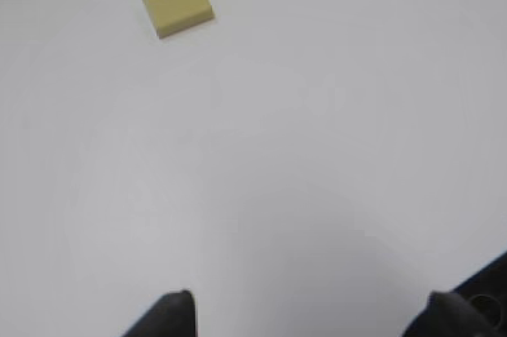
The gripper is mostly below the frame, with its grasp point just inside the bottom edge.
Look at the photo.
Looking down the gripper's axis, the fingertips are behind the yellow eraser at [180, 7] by 24.3 centimetres.
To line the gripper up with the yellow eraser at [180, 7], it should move 6.4 centimetres left and 3.2 centimetres up.
